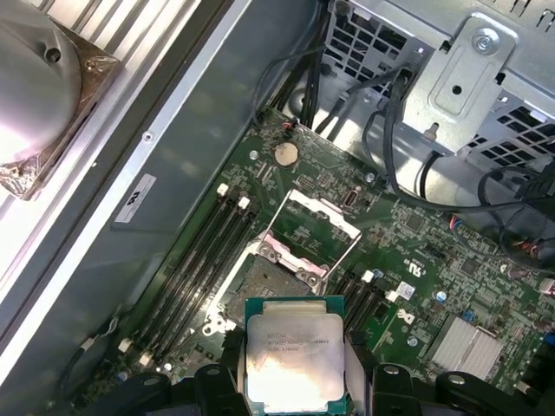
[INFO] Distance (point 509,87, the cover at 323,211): 0.152m
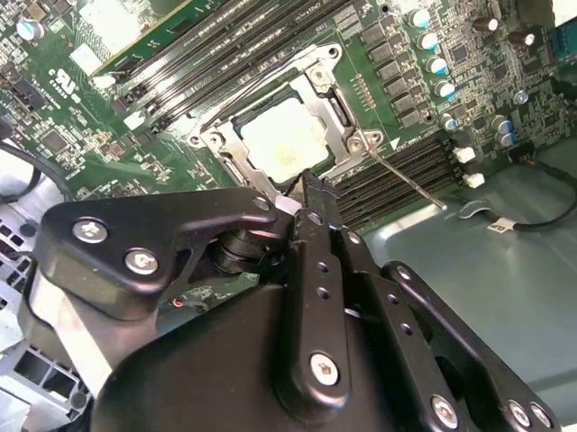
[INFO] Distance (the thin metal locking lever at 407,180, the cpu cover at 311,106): 0.078m
